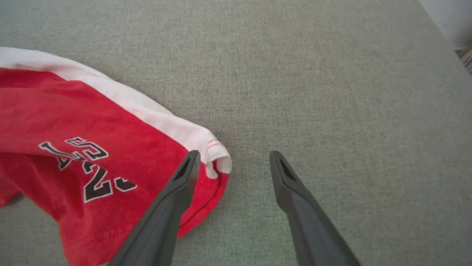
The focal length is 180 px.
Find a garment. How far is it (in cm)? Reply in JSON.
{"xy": [96, 145], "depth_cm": 13.1}
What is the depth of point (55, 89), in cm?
15.1
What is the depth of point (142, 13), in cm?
20.7
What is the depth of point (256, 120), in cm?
15.2
